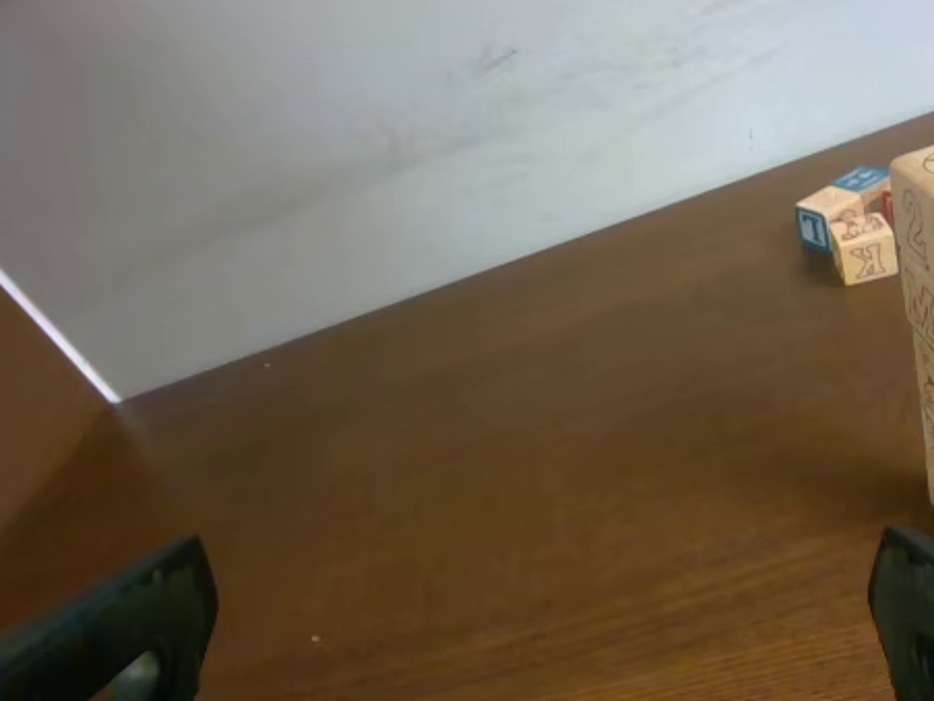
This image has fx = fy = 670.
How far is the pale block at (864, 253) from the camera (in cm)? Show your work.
True size ≈ 3.7 cm
Endpoints: (857, 218), (869, 279)
Apparent size = √((869 - 857)² + (279 - 218)²) = 62 px
Distance from the camera = focal length × true size / apparent size = 670 × 3.7 / 62 = 40.0 cm
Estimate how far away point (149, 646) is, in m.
0.08
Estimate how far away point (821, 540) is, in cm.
27.1
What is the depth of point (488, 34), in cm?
55.0
